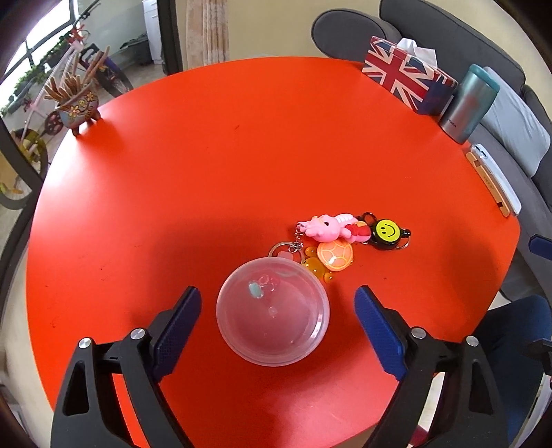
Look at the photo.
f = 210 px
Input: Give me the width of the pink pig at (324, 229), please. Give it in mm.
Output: 15 mm.
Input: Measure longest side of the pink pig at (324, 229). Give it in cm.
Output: 4.6 cm.
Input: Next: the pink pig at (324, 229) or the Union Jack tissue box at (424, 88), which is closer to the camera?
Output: The pink pig.
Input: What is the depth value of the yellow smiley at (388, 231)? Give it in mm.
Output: 145 mm.
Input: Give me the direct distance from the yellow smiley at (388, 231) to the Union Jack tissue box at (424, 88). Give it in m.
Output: 0.300 m.
